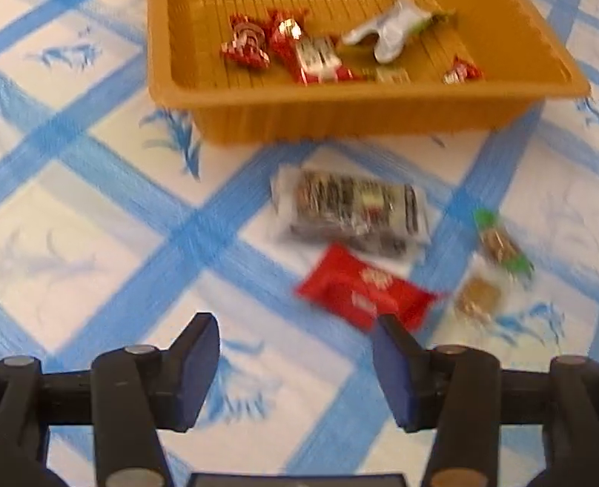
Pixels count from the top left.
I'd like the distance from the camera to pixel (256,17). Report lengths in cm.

It's 40.8cm away.

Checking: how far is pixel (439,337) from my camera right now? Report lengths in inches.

The camera is 11.1in from pixel (439,337).

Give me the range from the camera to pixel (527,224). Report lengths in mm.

Roughly 331mm from the viewpoint.

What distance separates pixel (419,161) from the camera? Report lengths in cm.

Maybe 34.9cm.

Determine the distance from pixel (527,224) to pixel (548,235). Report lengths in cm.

Just about 1.6cm.

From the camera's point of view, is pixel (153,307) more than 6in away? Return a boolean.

True

